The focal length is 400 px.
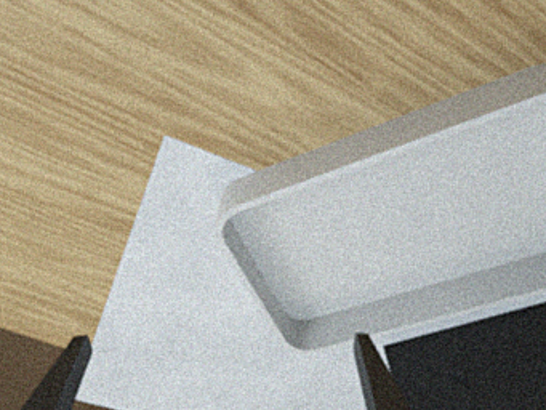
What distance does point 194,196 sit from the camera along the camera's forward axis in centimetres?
24.5

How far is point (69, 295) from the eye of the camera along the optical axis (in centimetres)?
29.1

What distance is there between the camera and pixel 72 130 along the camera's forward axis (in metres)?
0.219

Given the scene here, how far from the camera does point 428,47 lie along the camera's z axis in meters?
0.201

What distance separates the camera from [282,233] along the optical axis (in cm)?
25.9

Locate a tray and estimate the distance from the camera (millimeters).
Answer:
[431, 212], 253 millimeters

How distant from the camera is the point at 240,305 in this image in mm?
300

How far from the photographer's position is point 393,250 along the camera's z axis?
270mm

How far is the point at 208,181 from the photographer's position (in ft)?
0.786
